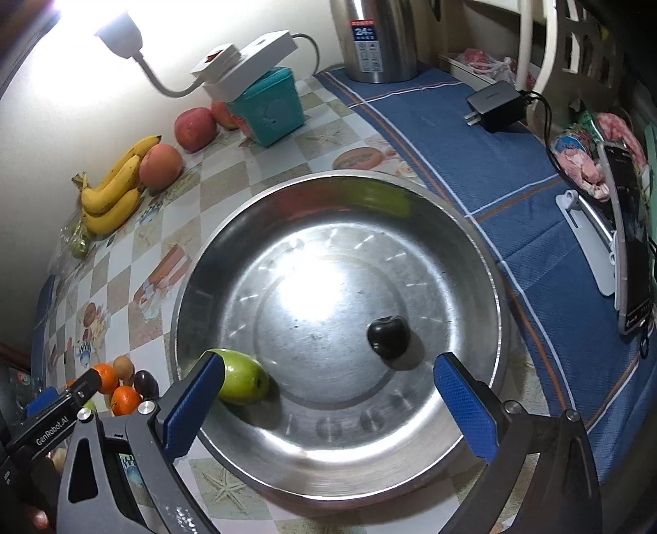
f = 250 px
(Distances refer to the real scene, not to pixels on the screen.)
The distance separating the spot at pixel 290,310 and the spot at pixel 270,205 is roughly 3 inches.
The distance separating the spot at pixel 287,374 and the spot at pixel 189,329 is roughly 3 inches.
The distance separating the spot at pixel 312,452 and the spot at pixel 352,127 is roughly 13 inches.
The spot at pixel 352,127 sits 10 inches from the camera.
